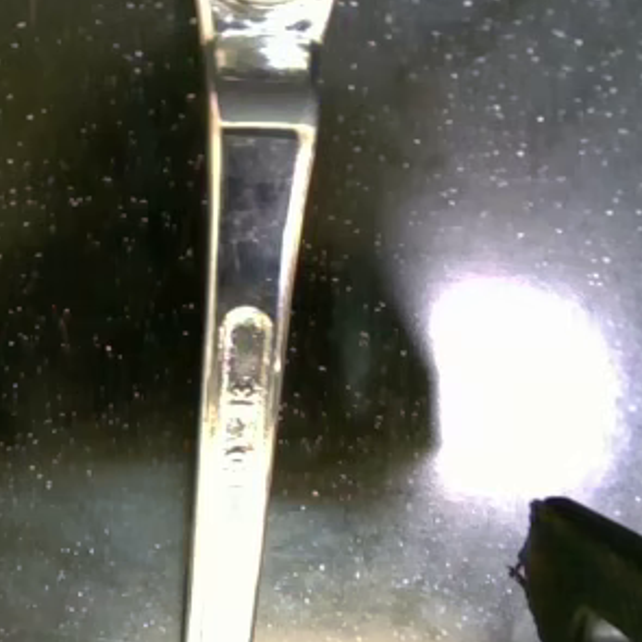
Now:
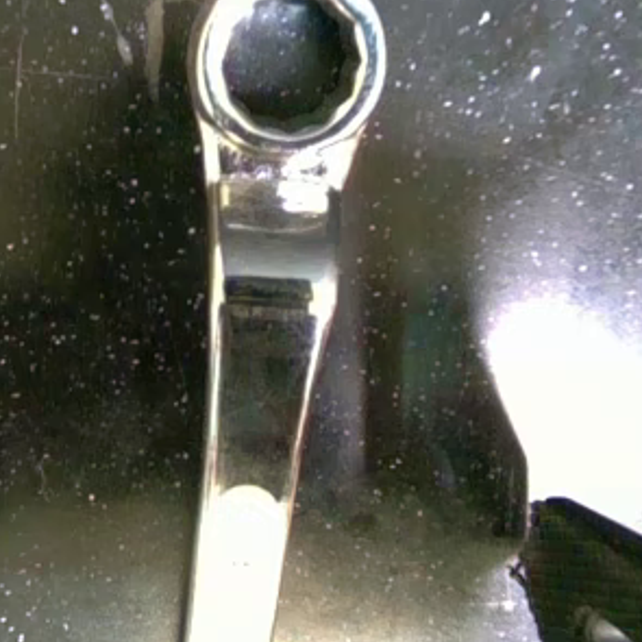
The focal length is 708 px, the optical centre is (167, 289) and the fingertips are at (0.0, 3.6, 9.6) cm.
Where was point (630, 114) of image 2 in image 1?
out of view
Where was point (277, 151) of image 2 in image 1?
[264, 8]
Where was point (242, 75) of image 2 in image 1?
out of view
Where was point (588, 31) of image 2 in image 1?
out of view
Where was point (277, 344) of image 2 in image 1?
[267, 171]
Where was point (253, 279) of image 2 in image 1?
[245, 126]
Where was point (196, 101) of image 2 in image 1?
out of view
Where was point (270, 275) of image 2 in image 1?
[259, 122]
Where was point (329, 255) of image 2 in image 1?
[310, 99]
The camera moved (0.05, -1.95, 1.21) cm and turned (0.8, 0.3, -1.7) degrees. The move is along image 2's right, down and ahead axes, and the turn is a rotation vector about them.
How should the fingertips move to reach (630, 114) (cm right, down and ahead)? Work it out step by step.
Same point in image 1: out of view, so can't triangulate
Depth ≈ 8.9 cm
Right of the camera = (x − centre x) × depth / focal length = (630 − 167) × 8.9 / 708 = 5.8 cm
Down from the camera = (y − centre y) × depth / focal length = (114 − 289) × 8.9 / 708 = -2.2 cm
From the fingertips = (right, down, depth) − fingertips = (5.8, -2.2, 8.9) − (0.0, 3.6, 9.6) = (5.8, -5.8, -0.7) cm
Would closing now pinch that exact spot? no
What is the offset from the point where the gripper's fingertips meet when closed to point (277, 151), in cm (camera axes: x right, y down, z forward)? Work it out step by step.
Same point in image 1: (264, 8)
Lens distortion: small
Without the rotation = (264, 8) rotated by (-0.8, -0.3, 1.7) degrees = (268, 22)
Shift in y = 22 − 151 = -129 px
Pixels from centre = 22 − 289 = -267 px
Depth = (focal length × move down − pixels from centre × move ahead) / shift = (708 × (-1.95) − (-267) × 1.21) / (-129) = (-1380.6 − (-323.07)) / (-129) = -1057.53 / (-129) = 8.2 cm
Right of the camera = (x − centre x) × depth / focal length = (277 − 167) × 8.2 / 708 = 1.3 cm
Down from the camera = (y − centre y) × depth / focal length = (151 − 289) × 8.2 / 708 = -1.6 cm
From the fingertips = (right, down, depth) − fingertips = (1.3, -1.6, 8.2) − (0.0, 3.6, 9.6) = (1.3, -5.2, -1.4) cm
Would closing now pinch that exact spot? no
